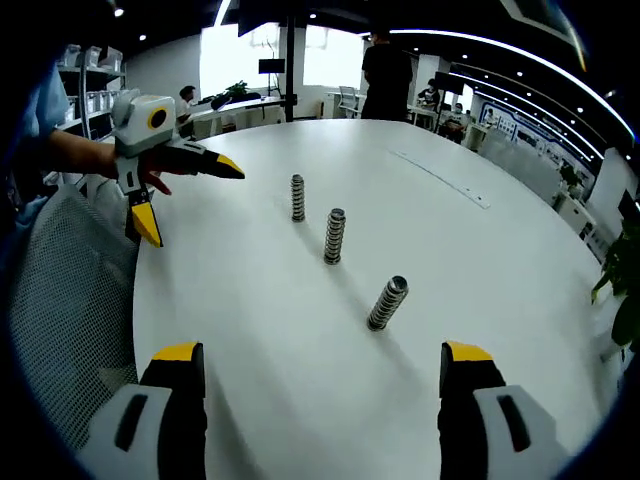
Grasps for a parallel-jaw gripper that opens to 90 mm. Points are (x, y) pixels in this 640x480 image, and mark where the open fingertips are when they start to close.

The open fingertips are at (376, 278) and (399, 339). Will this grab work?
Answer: Yes

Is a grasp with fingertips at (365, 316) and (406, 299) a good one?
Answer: Yes

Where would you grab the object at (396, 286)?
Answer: [[351, 286], [422, 328]]

